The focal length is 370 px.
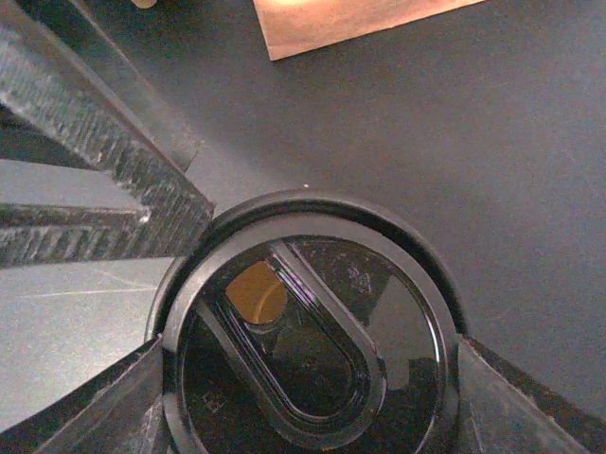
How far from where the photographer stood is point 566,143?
0.220 m

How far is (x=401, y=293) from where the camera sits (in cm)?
9.3

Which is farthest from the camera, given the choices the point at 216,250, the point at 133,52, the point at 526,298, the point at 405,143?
the point at 133,52

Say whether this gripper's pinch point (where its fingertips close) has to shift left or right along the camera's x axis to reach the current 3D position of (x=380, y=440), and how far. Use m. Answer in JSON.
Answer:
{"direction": "right", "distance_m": 0.018}

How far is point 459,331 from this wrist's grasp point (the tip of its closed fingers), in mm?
40

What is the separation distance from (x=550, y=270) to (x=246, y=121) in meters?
0.201

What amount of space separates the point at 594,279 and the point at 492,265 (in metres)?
0.054

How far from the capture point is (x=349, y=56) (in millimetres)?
247

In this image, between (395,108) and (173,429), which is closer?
(173,429)

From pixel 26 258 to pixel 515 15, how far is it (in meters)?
0.301

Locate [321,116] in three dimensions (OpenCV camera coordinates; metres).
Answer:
(0.014, -0.072, 0.238)

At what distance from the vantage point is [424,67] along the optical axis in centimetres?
24.0

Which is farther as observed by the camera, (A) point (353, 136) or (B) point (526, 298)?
(A) point (353, 136)

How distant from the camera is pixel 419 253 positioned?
0.322 feet

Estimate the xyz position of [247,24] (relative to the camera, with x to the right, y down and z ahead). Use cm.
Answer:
(-3.6, -14.4, 26.0)

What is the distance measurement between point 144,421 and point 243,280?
3.9 cm

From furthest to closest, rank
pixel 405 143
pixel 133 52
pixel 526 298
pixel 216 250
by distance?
1. pixel 133 52
2. pixel 405 143
3. pixel 526 298
4. pixel 216 250

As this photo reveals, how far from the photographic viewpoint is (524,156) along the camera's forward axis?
220mm

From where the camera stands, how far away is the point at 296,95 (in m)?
0.243

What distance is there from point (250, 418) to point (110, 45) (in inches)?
4.48

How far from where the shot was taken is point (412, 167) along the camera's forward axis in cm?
22.4

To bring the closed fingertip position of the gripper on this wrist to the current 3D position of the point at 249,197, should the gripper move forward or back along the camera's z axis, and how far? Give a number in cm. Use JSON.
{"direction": "forward", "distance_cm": 13.3}

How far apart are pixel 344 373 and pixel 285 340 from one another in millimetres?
17

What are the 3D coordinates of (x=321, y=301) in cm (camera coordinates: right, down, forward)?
(0.5, 1.8, 9.1)

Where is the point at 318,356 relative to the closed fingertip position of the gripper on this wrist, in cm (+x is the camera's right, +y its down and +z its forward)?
(0.2, 0.0, 0.0)

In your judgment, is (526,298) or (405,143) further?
(405,143)

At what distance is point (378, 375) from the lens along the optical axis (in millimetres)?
92
